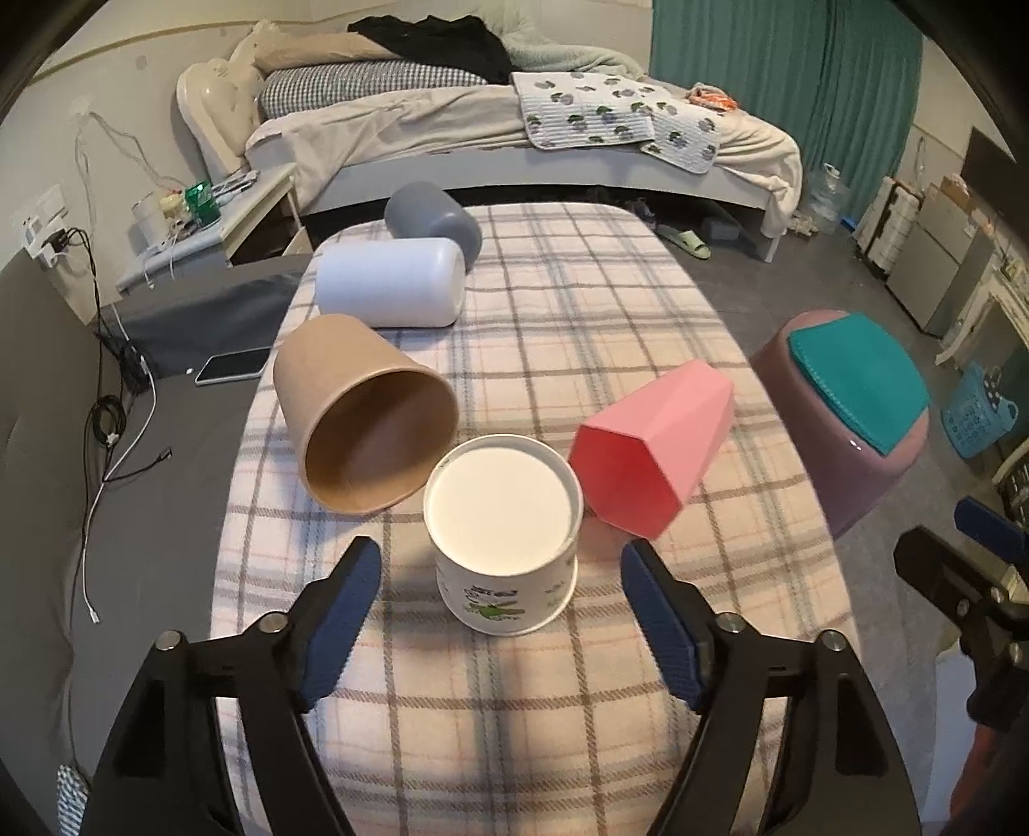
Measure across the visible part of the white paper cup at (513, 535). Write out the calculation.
Actual span: about 4.7 cm
Endpoints: (429, 535), (578, 535)
Apparent span = 578 - 429 = 149 px
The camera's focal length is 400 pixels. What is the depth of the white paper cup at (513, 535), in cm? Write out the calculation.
Depth = focal length * actual span / apparent span = 400 * 4.7 / 149 = 12.6 cm
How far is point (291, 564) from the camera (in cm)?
19.4
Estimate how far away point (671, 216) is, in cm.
137.2
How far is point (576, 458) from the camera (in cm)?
19.5
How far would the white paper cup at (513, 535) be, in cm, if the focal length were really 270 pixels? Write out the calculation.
Depth = focal length * actual span / apparent span = 270 * 4.7 / 149 = 8.5 cm
